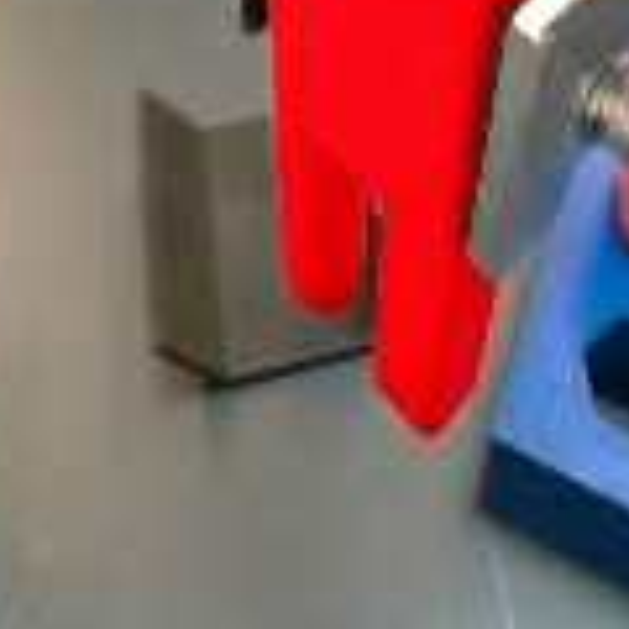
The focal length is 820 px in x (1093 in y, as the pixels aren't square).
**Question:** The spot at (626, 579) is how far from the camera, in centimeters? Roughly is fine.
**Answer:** 33 centimeters or so.

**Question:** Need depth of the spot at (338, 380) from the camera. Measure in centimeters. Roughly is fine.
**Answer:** I'd estimate 38 centimeters.

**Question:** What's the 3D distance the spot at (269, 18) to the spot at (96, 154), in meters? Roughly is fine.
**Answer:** 0.32 meters or so.

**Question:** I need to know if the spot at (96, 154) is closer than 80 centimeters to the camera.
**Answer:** yes

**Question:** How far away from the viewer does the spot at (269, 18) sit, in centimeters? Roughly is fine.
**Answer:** 15 centimeters from the camera.

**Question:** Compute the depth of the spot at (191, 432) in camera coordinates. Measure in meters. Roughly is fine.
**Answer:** Depth: 0.37 meters.

